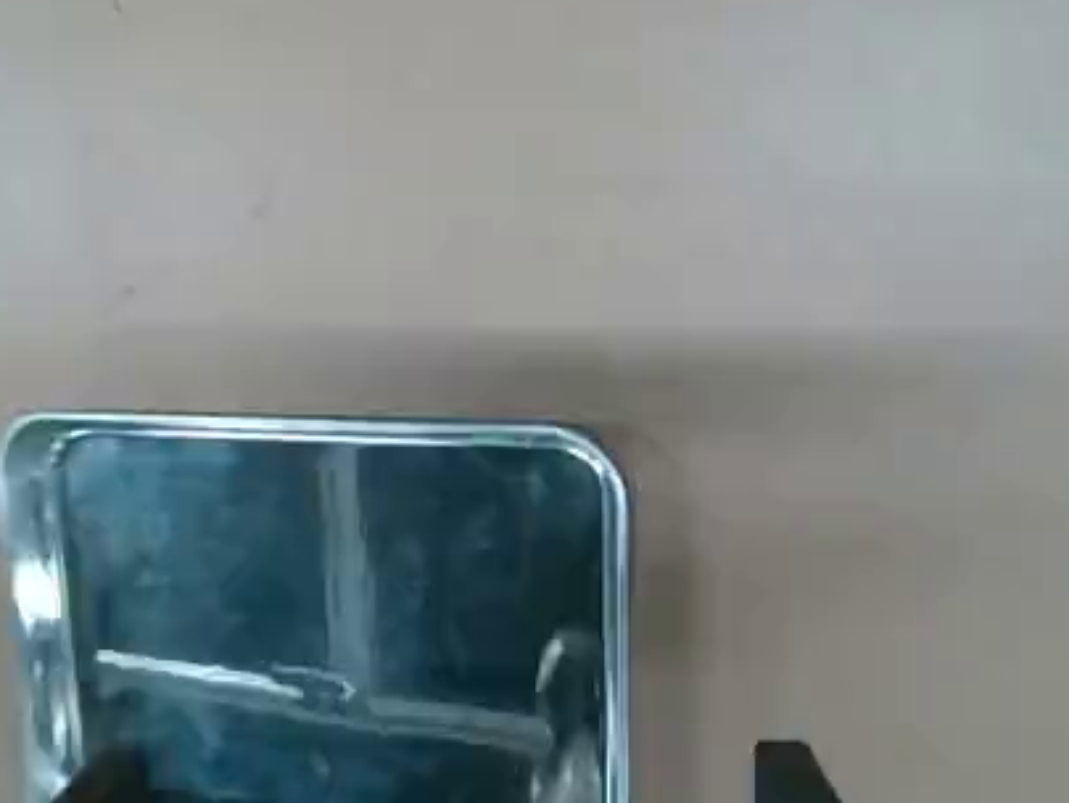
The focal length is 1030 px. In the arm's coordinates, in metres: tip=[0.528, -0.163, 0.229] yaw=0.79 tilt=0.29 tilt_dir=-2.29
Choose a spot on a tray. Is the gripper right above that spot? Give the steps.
Tray: pixel (318, 648)
Where the gripper would land: (674, 460)
Error right in the picture ≈ -0.141 m
Error up in the picture ≈ -0.083 m
Picture right, in the arm's axes = (cos(yaw), sin(yaw)) = (cos(0.79), sin(0.79)) = (0.704, 0.710)
Picture up, in the arm's axes = (-sin(yaw), cos(yaw)) = (-0.710, 0.704)
Move = error right * picture right + error up * picture up = -0.141 * (0.704, 0.710) + (-0.083) * (-0.710, 0.704) = (-0.040, -0.159) m
Goal = tip + move = (0.528, -0.163) + (-0.040, -0.159) = (0.488, -0.322) m
Distance to move = sqrt((-0.040)^2 + (-0.159)^2) = 0.164 m
Lined up (within 0.02 m)? 0.164 >= 0.02, so no
